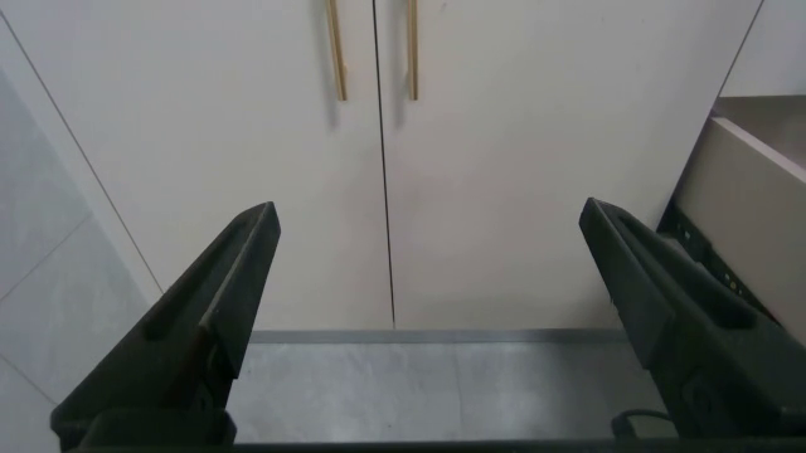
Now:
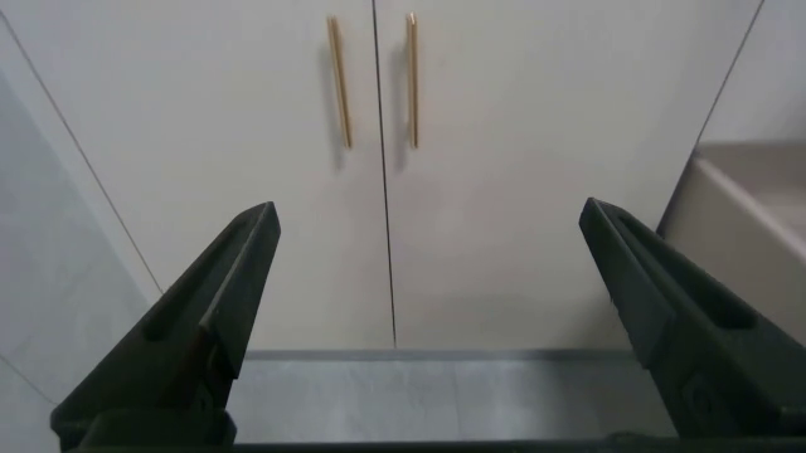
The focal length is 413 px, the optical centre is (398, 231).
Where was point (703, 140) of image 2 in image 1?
[722, 96]
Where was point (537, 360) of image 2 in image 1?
[540, 343]
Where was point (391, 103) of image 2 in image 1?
[388, 54]
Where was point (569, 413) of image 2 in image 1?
[576, 397]
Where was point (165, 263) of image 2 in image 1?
[152, 235]
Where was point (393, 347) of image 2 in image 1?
[392, 328]
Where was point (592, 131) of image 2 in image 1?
[604, 86]
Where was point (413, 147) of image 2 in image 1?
[412, 100]
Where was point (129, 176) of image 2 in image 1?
[110, 137]
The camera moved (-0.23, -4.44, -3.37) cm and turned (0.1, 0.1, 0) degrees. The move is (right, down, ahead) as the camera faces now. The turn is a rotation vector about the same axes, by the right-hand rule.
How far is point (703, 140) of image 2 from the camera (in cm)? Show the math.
In image 1: (722, 96)
Lens distortion: too large to triangulate
Estimated depth ~ 52.4 cm
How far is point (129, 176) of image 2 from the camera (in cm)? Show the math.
In image 1: (110, 137)
Lens distortion: small
Without the rotation = (110, 137) rotated by (-0.1, -0.1, 0) degrees = (109, 138)
Disparity in y = 138 - 176 = -38 px
Pixels from centre = 138 - 231 = -93 px
Depth = (focal length * move down - pixels from centre * move ahead) / disparity = (413 * (-4.44) - (-93) * (-3.37)) / (-38) = (-1833.72 - 313.41) / (-38) = -2147.13 / (-38) = 56.5 cm
